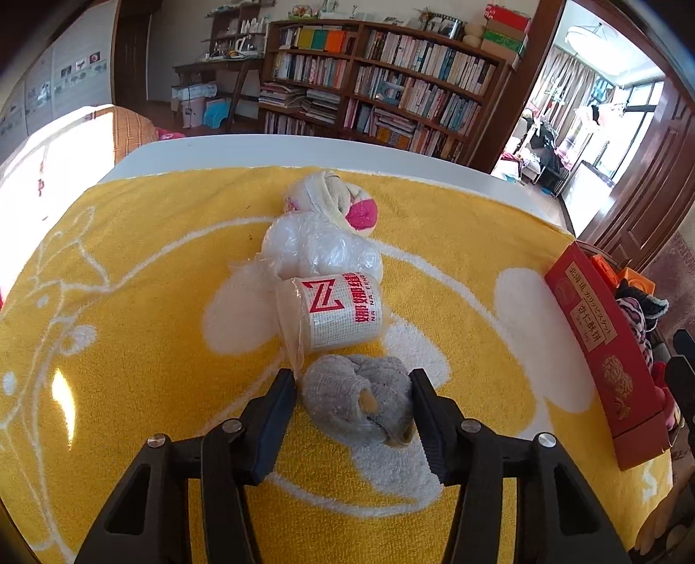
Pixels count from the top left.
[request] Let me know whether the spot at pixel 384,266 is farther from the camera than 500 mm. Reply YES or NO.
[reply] NO.
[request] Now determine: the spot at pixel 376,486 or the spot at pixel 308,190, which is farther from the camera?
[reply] spot at pixel 308,190
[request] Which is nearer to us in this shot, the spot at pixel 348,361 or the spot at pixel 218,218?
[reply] spot at pixel 348,361
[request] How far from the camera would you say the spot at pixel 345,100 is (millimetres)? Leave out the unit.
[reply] 1286
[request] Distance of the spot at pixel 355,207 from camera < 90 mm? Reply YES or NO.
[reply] NO.
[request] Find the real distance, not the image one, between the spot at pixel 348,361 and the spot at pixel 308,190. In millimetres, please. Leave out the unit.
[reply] 116
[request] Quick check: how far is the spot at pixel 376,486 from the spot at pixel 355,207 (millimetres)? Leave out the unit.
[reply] 165
